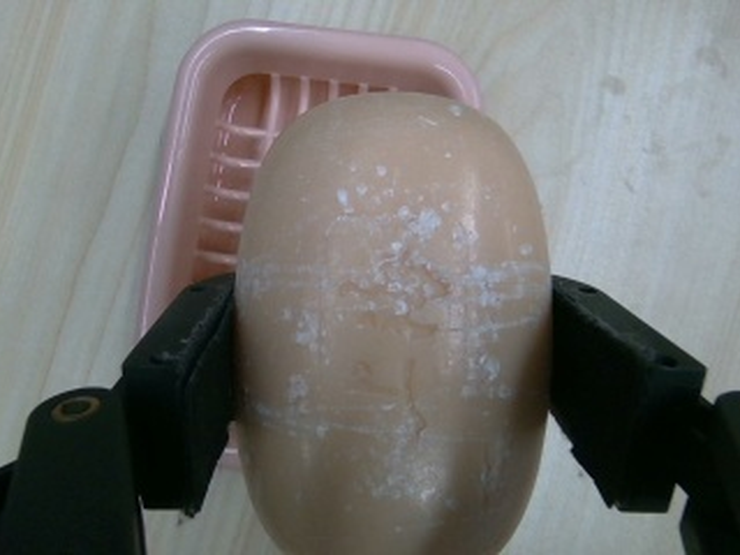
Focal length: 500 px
Less than 1 inch from the camera: is that where the spot at pixel (315,424) is? (yes/no) -> No.
How much more remote from the camera is the spot at pixel (687,317) than the spot at pixel (317,137)? (in inches) Just the number. -> 3.3
which of the spot at pixel (512,181) and the spot at pixel (8,415) does the camera see from farther away -> spot at pixel (8,415)
Which is farther away in this picture, the spot at pixel (82,197) or the spot at pixel (387,433)? -> spot at pixel (82,197)
The spot at pixel (315,424) to the spot at pixel (687,317), how far? (in inches) Just the number. -> 5.6
